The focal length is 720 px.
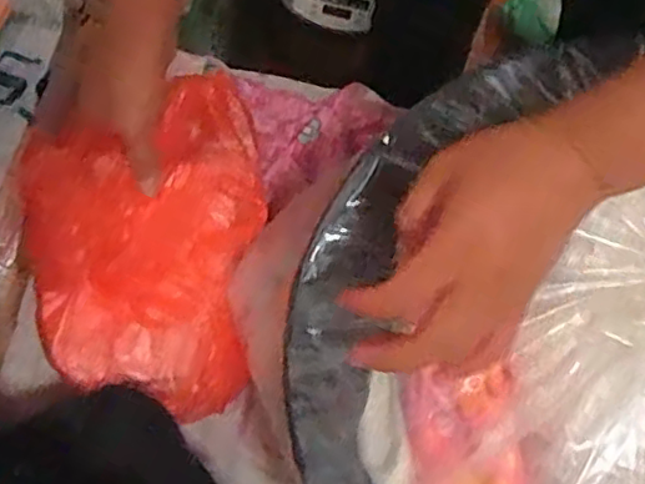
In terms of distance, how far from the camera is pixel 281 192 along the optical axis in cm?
60.7

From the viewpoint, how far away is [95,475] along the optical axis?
0.50 metres

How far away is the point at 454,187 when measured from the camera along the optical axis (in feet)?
1.13

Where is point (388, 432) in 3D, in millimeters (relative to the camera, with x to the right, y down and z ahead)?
(42, 125, 483)

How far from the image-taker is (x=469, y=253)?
0.34m

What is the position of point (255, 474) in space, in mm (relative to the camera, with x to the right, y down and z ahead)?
(-57, 191, 597)

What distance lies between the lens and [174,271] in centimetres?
54.1

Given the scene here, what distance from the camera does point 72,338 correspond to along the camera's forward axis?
0.55m

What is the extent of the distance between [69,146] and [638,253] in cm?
38.0

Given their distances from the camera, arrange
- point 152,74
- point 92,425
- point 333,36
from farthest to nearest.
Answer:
1. point 333,36
2. point 92,425
3. point 152,74

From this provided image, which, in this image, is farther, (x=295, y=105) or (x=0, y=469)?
(x=295, y=105)

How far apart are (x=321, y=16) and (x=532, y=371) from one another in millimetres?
672

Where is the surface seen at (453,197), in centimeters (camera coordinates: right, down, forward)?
(6.1, -2.1, 34.3)

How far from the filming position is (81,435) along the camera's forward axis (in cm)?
50.8

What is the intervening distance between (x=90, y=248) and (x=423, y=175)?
29.1 cm

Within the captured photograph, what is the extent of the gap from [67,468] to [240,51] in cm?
66.6

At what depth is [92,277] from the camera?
1.783 feet

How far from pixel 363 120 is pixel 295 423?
0.974ft

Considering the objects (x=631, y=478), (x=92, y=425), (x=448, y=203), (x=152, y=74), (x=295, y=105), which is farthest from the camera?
(x=295, y=105)

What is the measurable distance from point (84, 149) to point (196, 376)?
0.19 metres

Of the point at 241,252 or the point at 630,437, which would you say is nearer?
the point at 630,437

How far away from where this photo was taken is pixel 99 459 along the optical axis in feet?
1.65

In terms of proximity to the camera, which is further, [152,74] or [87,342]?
[87,342]
